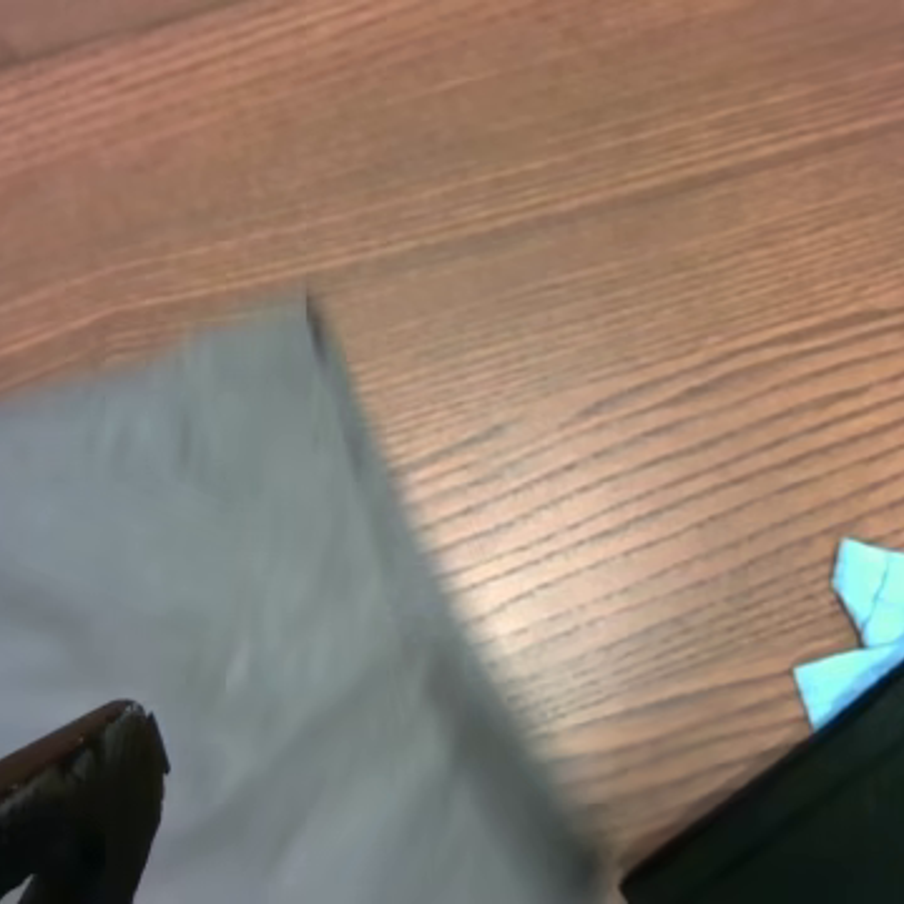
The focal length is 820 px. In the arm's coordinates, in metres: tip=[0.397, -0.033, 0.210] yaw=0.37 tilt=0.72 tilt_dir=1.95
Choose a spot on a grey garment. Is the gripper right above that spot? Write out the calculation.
Grey garment: at (53, 551)
Where the gripper would land: (546, 708)
Offset right in the image ≈ -0.200 m
Offset up in the image ≈ 0.058 m
Image right, in the arm's axes = (cos(yaw), sin(yaw)) = (cos(0.37), sin(0.37)) = (0.932, 0.362)
Image up, in the arm's axes = (-sin(yaw), cos(yaw)) = (-0.362, 0.932)
Move = offset right · image right + offset up · image up = -0.200 · (0.932, 0.362) + 0.058 · (-0.362, 0.932) = (-0.207, -0.018) m
Goal = tip + move = (0.397, -0.033) + (-0.207, -0.018) = (0.190, -0.051) m
Length of the move = √((-0.207)² + (-0.018)²) = 0.208 m
Lined up (within 0.02 m)? 0.208 ≥ 0.02, so no
